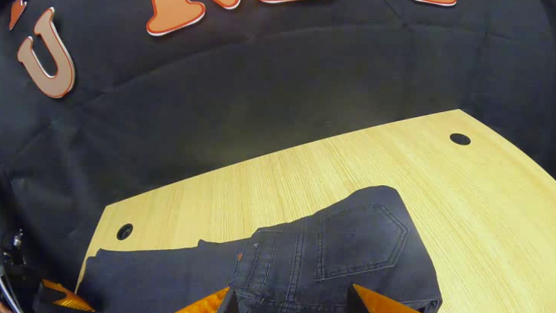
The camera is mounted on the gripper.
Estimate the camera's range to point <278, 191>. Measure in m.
Roughly 0.495m.

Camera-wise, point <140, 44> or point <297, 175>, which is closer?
Point <140, 44>.

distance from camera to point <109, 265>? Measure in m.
Roughly 0.388m.

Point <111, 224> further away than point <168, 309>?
Yep.

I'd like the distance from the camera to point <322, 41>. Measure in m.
Roughly 0.435m.

